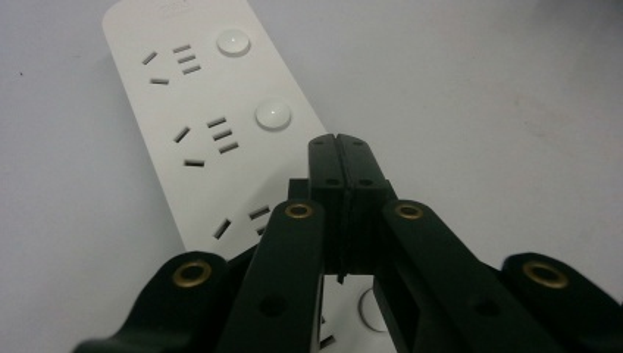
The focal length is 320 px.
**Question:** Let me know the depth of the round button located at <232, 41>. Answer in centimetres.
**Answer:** 14.5 cm

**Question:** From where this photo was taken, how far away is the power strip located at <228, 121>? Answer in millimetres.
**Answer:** 132 mm

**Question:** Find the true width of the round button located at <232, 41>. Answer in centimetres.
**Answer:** 1.5 cm

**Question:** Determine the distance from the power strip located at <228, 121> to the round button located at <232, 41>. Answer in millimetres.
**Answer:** 41 mm

